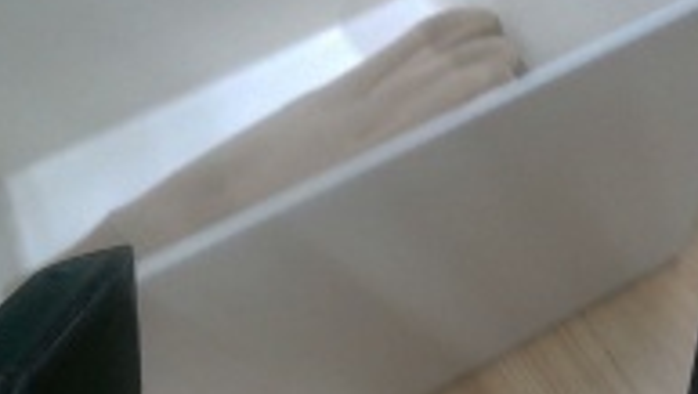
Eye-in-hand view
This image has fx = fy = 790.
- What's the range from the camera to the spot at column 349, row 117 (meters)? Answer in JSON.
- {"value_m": 0.359}
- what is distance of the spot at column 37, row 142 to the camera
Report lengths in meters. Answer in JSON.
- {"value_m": 0.383}
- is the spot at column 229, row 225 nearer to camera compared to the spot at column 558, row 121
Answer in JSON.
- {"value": true}
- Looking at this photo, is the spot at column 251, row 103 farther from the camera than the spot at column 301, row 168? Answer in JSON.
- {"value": true}
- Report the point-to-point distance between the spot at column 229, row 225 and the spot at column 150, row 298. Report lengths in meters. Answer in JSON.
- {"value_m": 0.025}
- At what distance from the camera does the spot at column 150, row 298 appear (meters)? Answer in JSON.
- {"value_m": 0.177}
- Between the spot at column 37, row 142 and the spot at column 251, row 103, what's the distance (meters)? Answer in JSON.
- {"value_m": 0.106}
